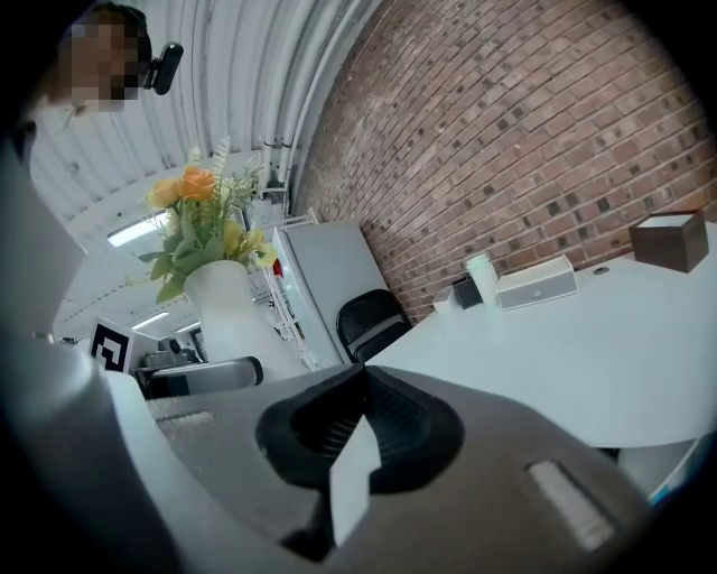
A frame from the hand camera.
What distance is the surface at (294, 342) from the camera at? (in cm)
~203.8cm.
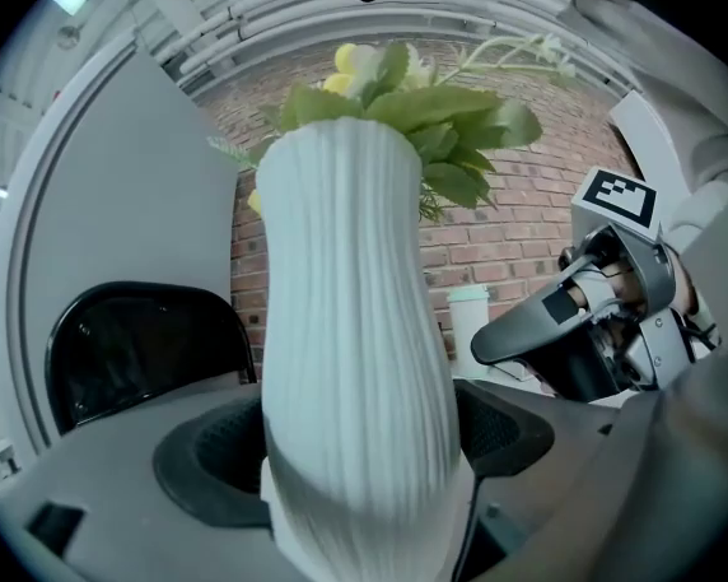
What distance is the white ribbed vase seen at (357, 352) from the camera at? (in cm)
~6.2cm.
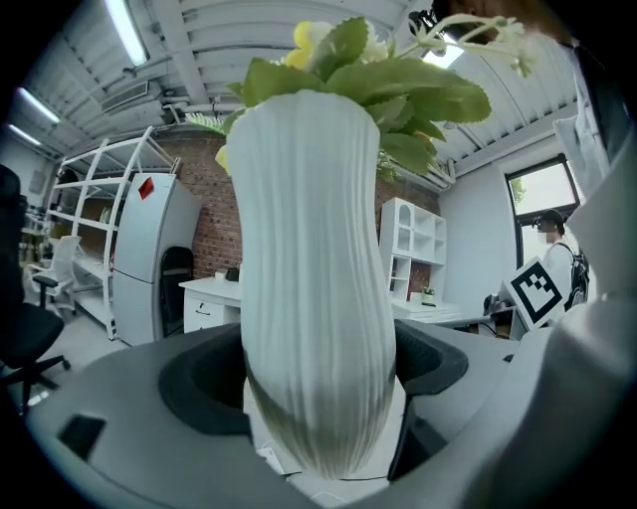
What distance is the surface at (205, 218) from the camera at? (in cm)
~143.6cm.
